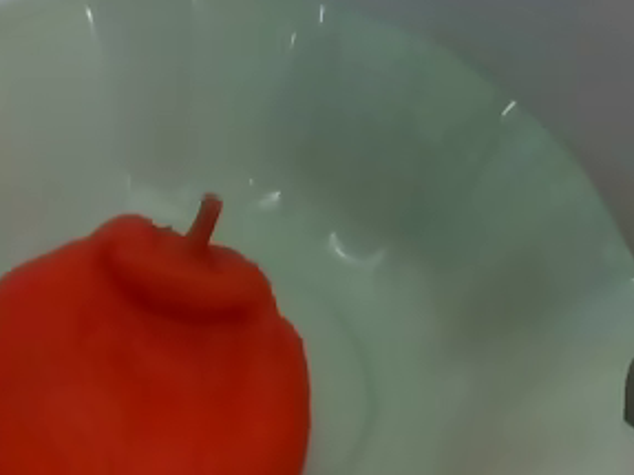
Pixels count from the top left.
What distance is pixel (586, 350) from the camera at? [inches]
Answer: approx. 13.6 in
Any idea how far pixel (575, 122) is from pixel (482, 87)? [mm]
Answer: approx. 32 mm
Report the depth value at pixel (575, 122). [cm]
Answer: approx. 39.6 cm
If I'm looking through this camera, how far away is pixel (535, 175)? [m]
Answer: approx. 0.377 m
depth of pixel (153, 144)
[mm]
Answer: approx. 403 mm
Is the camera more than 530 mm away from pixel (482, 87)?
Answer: no
